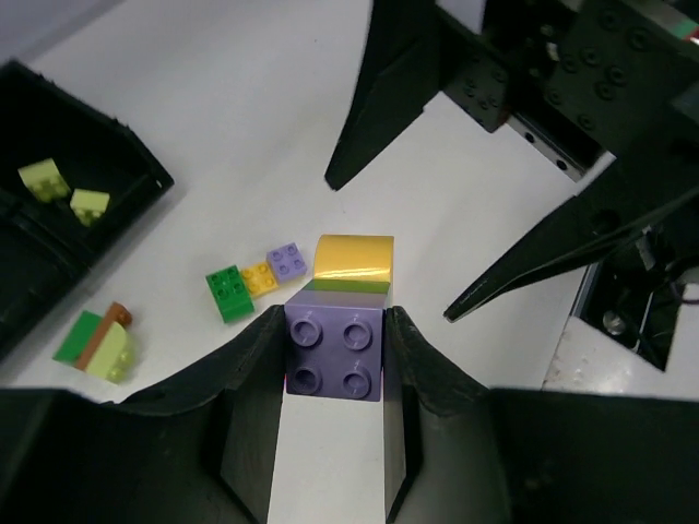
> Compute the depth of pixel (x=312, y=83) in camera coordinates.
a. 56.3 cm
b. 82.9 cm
a.
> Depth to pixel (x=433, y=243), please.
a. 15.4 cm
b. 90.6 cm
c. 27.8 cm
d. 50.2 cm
d.
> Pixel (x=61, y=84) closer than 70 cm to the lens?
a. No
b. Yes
b.
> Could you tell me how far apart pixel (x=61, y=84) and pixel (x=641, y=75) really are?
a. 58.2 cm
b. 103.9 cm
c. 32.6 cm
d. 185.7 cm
a.
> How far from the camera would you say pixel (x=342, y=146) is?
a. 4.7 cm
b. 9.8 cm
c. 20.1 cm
c.
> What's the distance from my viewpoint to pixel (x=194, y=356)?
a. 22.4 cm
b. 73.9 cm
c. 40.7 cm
c.
